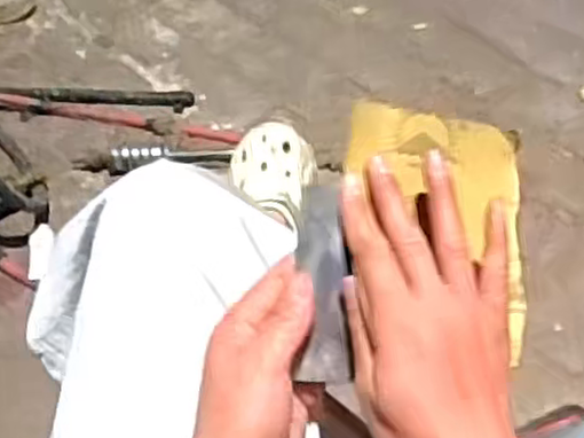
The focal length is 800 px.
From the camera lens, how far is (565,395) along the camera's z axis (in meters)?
1.004

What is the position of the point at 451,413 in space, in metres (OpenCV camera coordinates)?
(0.078, 0.095, 0.382)

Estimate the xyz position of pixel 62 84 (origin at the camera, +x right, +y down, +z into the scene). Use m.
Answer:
(-0.420, -0.244, 1.513)

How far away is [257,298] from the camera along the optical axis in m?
0.419

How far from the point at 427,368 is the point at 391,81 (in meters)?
1.132

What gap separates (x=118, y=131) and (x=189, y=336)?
1.003 m

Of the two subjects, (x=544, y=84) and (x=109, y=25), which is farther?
(x=109, y=25)

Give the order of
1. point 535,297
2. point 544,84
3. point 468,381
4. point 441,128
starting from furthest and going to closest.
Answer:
1. point 544,84
2. point 535,297
3. point 441,128
4. point 468,381

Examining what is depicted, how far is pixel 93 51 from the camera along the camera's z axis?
1583mm

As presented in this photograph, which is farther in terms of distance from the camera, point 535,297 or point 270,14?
point 270,14

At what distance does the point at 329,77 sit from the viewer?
1.481 meters

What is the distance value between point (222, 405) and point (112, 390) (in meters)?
0.100

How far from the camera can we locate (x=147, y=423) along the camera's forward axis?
0.450 meters

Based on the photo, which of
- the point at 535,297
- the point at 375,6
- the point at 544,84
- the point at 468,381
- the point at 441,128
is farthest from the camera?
the point at 375,6

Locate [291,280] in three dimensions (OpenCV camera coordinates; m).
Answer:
(0.000, 0.032, 0.418)

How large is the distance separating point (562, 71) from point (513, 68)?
118 millimetres

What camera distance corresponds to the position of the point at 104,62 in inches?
61.35

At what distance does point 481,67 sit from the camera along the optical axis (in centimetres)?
144.2

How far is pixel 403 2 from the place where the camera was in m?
1.588

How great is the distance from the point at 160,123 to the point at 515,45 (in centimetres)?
67.3

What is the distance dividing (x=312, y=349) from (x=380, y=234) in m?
0.072

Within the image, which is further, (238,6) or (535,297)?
(238,6)

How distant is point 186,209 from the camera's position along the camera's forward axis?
47.1 centimetres
